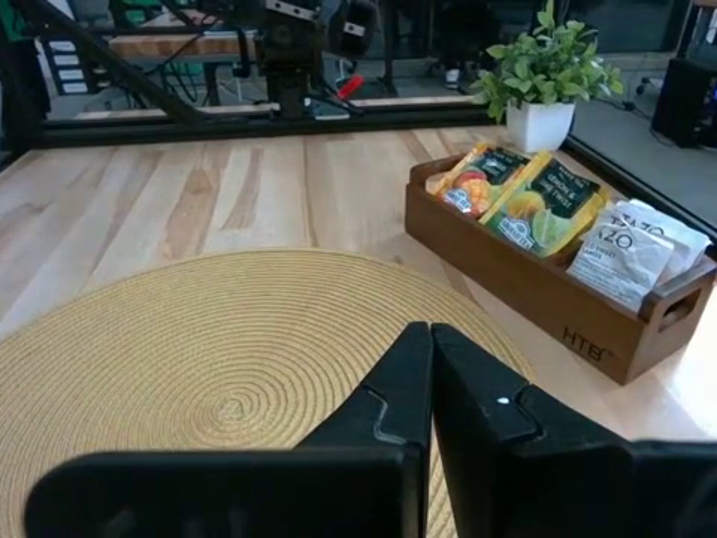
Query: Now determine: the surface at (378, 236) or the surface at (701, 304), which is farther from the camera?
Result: The surface at (378, 236)
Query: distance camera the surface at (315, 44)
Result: 54.0 centimetres
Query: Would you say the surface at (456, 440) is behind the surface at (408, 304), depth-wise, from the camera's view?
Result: No
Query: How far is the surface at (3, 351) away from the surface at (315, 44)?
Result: 41.3 centimetres
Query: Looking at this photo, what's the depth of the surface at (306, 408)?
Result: 28.6 centimetres
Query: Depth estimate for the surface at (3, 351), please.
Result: 33.9 centimetres
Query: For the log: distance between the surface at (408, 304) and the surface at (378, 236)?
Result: 11.0 centimetres
